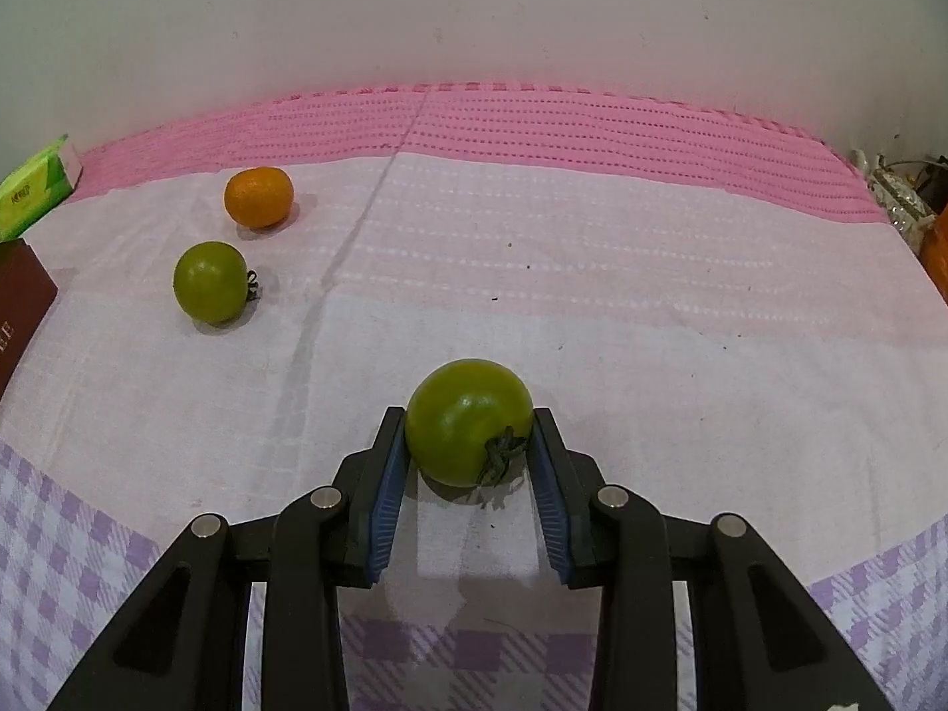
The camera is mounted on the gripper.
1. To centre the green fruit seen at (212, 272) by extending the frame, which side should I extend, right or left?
left
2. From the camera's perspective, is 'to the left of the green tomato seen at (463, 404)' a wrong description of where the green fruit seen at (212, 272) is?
no
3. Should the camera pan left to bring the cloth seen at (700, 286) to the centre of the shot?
no
